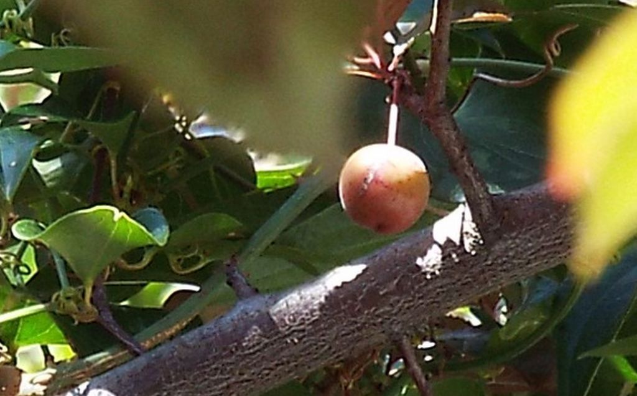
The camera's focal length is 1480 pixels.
I need to know which of the spot at pixel (247, 104) and the glossy green leaf @ (483, 131) is farther from the camera.
Answer:
The glossy green leaf @ (483, 131).
closer to camera: the tree branch @ (351, 304) or the green leaf @ (331, 239)?
Answer:
The tree branch.
Which one is deeper in the image, the round fruit or the sunlit leaf @ (90, 237)?
Answer:
The sunlit leaf.
From where the camera sits, does the spot at pixel (117, 152) lie nearer than the spot at pixel (412, 188)? Return a boolean.
Answer:
False
How much is the distance from the tree branch @ (351, 304) to the green leaf @ (331, 239)?
Answer:
2.6 in.
The spot at pixel (407, 311) is less than 20 in from camera, true? Return a boolean.
Answer:
True
Give me the direct distance from the round fruit @ (384, 187) to the spot at pixel (407, 311).
Answer:
1.6 in.
